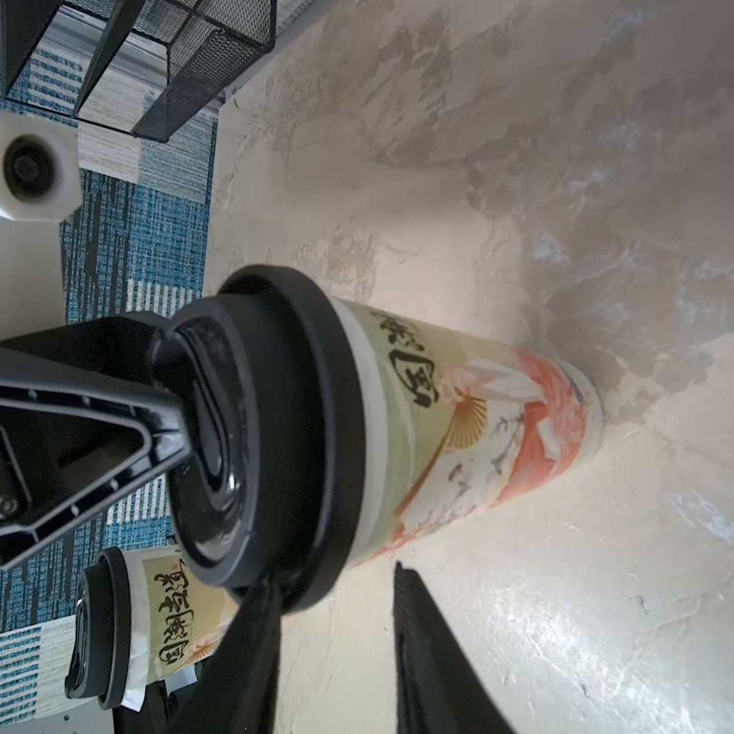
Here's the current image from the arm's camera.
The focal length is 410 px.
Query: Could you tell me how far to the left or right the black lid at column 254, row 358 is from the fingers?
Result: left: 0.021 m
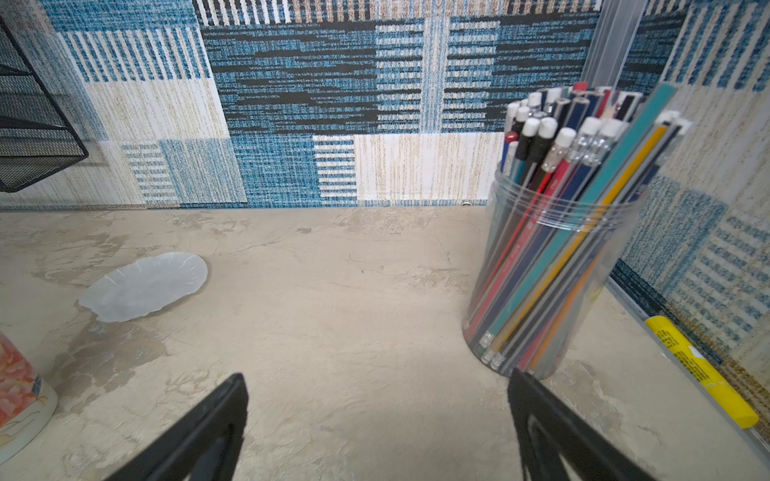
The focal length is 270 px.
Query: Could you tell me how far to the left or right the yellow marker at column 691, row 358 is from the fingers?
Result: right: 0.292 m
